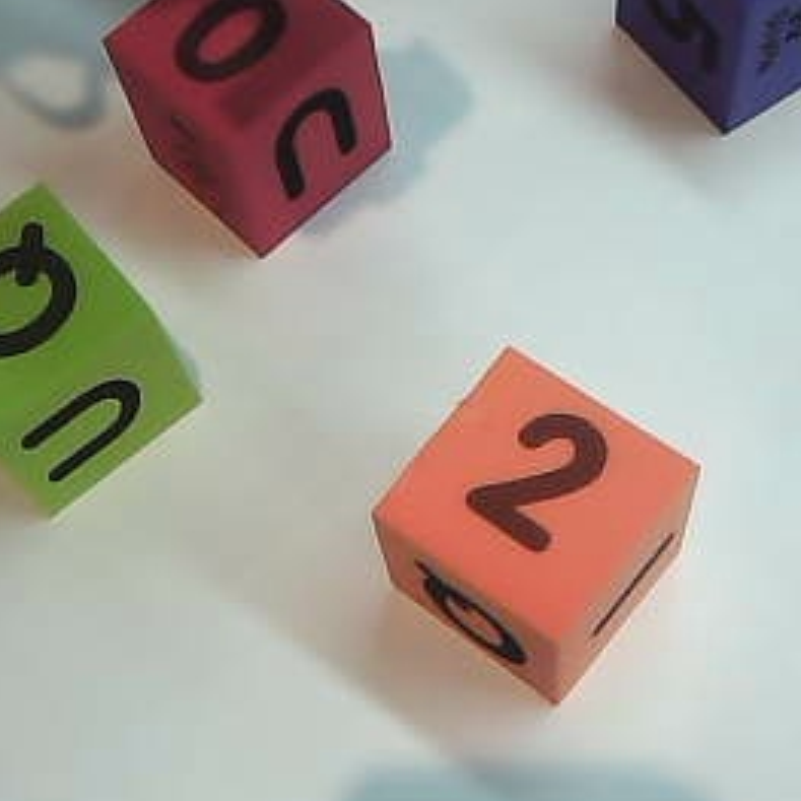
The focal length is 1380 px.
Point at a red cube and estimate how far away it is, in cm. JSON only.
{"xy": [245, 65], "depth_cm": 34.8}
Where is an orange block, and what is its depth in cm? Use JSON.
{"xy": [537, 519], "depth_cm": 29.3}
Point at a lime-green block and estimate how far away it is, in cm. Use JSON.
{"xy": [22, 321], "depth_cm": 33.0}
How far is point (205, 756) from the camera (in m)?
0.34
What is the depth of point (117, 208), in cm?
40.0
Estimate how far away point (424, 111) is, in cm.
39.9
